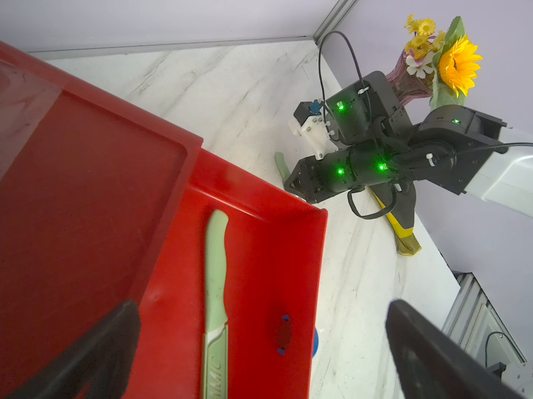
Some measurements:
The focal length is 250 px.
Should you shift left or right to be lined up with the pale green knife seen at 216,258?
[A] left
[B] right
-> A
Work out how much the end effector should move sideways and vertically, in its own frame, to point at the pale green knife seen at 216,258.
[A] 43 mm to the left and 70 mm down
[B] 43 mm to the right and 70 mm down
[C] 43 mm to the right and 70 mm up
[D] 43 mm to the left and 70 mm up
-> A
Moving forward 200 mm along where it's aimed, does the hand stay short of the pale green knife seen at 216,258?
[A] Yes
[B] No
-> B
